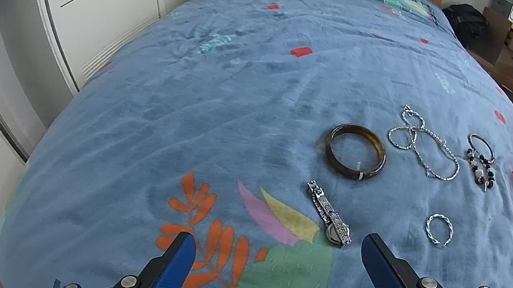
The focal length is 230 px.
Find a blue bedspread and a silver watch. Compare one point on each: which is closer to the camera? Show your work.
Blue bedspread: pixel (236, 105), depth ≈ 29.4 cm
Silver watch: pixel (328, 214), depth ≈ 21.9 cm
Depths: 21.9 < 29.4
Closer: silver watch
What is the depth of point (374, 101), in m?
0.32
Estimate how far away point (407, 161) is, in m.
0.26
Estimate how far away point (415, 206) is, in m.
0.22
